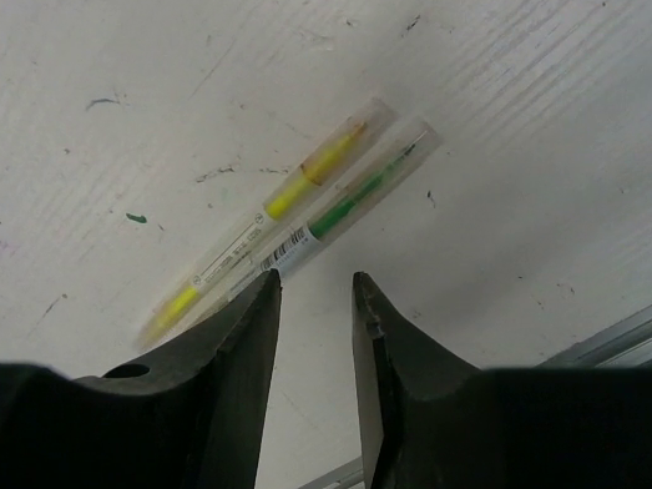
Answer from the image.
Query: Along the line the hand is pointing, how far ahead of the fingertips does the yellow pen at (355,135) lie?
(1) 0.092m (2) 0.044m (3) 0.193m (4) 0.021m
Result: 2
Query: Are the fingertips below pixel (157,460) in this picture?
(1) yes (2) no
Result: 2
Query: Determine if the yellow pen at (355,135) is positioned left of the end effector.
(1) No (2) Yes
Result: 1
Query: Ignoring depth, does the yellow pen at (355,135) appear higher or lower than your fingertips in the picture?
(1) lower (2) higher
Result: 2
